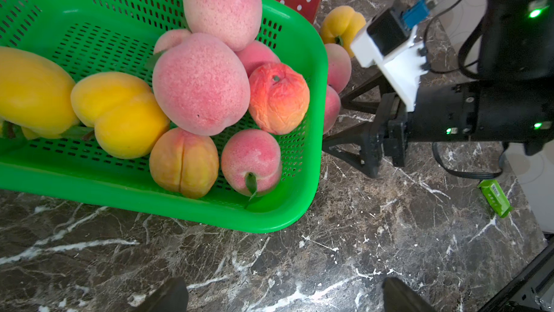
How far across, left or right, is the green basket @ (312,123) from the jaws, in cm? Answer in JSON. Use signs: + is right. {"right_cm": 3.4}
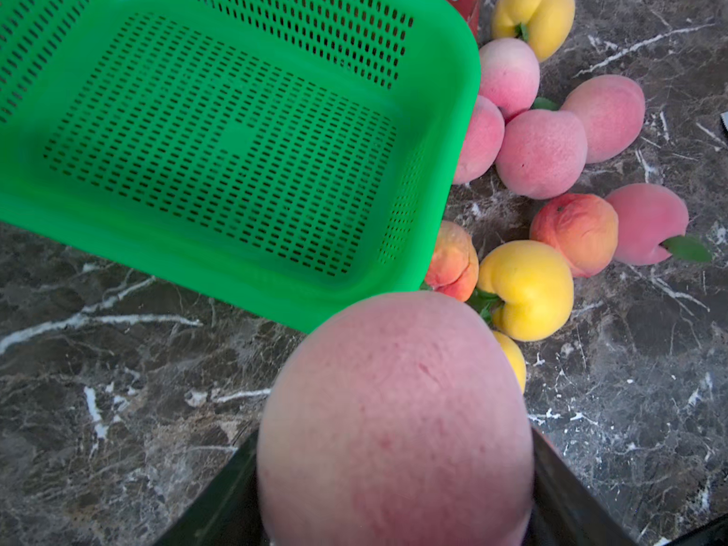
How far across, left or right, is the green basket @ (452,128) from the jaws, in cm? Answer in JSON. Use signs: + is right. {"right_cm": 4.5}
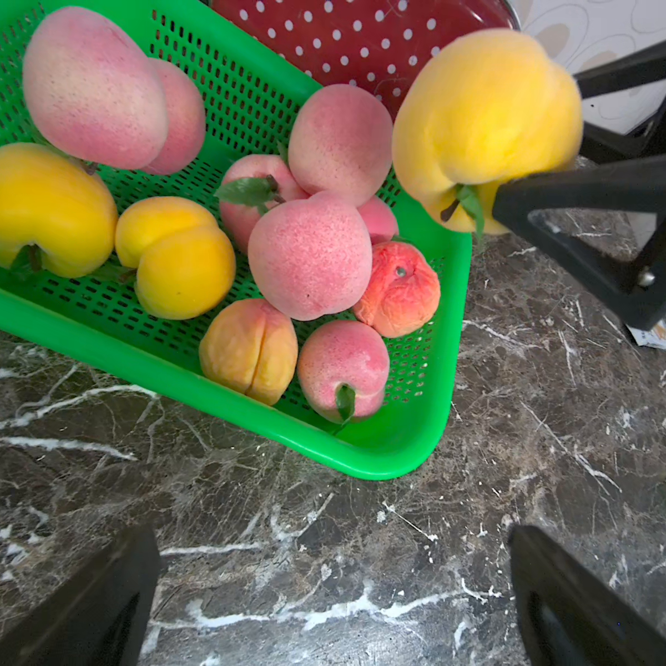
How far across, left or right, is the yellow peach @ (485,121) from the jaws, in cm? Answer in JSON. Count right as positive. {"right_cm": 6.0}
